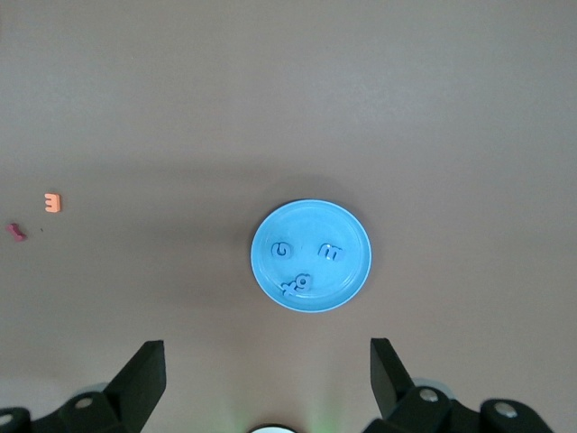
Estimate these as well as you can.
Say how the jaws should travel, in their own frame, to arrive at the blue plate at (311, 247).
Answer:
5.0 cm right, 3.9 cm down, 42.3 cm forward
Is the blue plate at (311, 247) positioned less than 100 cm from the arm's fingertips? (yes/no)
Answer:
yes
